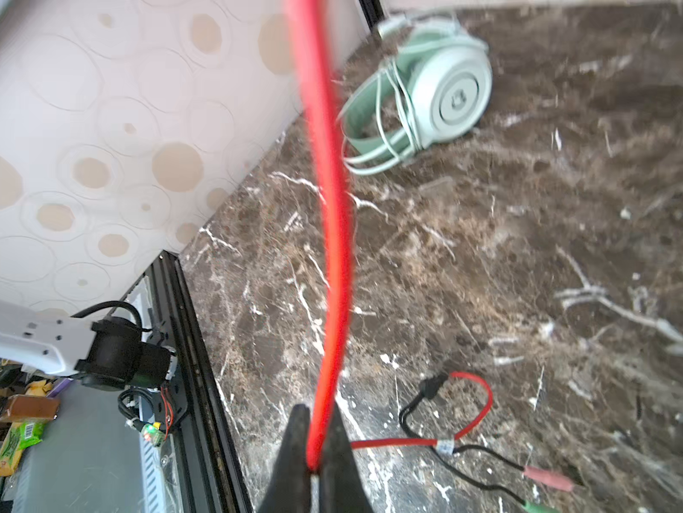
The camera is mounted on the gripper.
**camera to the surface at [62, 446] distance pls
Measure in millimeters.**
527 millimeters

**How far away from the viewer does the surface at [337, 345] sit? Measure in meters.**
0.065 meters

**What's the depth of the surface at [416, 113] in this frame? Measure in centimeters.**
36.1 centimeters

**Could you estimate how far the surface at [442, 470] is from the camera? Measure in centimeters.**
26.0 centimeters

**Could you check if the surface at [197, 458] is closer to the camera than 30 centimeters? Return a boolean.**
false

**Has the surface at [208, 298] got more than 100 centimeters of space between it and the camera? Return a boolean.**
false

